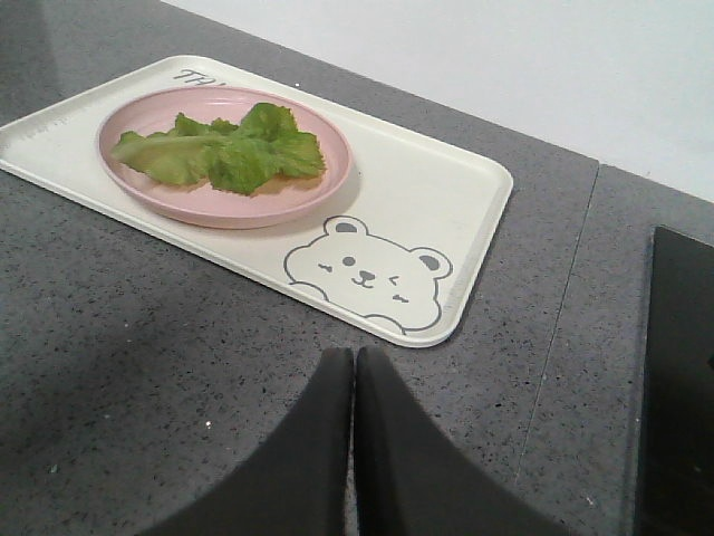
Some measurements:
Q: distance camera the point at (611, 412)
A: ~34.1 centimetres
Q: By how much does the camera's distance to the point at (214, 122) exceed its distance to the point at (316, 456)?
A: ~41.3 centimetres
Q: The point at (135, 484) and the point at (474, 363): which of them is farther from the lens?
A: the point at (474, 363)
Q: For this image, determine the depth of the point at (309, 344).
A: ~33.8 centimetres
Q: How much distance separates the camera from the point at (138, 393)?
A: ~29.2 centimetres
